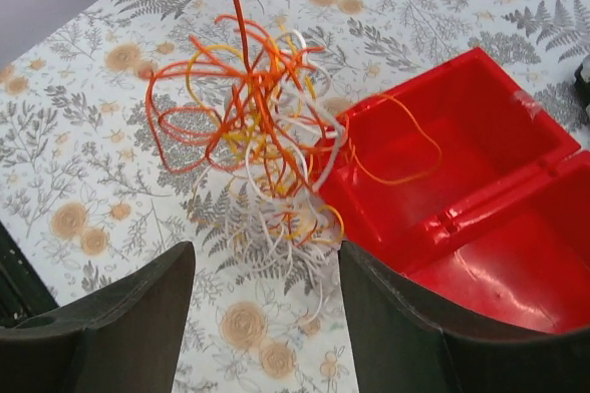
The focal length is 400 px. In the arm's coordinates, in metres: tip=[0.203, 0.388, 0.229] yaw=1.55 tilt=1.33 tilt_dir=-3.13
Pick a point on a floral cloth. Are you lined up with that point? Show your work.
Floral cloth: at (51, 136)
Spot straight below the gripper: (300, 331)
Gap right in the picture: about -0.284 m
Gap up in the picture: about 0.218 m
Picture right, in the arm's axes = (cos(yaw), sin(yaw)) = (cos(1.55), sin(1.55)) = (0.021, 1.000)
Picture up, in the arm's axes = (-sin(yaw), cos(yaw)) = (-1.000, 0.021)
Move = gap right * picture right + gap up * picture up = -0.284 * (0.021, 1.000) + 0.218 * (-1.000, 0.021) = (-0.224, -0.279) m
New position = tip + move = (0.203, 0.388) + (-0.224, -0.279) = (-0.021, 0.109) m
Distance to move = sqrt((-0.224)^2 + (-0.279)^2) = 0.358 m
Lined up (within 0.02 m)? 0.358 >= 0.02, so no
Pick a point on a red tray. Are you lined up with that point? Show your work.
Red tray: at (504, 147)
Spot straight below the gripper: (300, 331)
Gap right in the picture: about 0.187 m
Gap up in the picture: about 0.148 m
Picture right, in the arm's axes = (cos(yaw), sin(yaw)) = (cos(1.55), sin(1.55)) = (0.021, 1.000)
Picture up, in the arm's axes = (-sin(yaw), cos(yaw)) = (-1.000, 0.021)
Move = gap right * picture right + gap up * picture up = 0.187 * (0.021, 1.000) + 0.148 * (-1.000, 0.021) = (-0.144, 0.190) m
New position = tip + move = (0.203, 0.388) + (-0.144, 0.190) = (0.059, 0.578) m
Distance to move = sqrt((-0.144)^2 + 0.190^2) = 0.238 m
Lined up (within 0.02 m)? 0.238 >= 0.02, so no
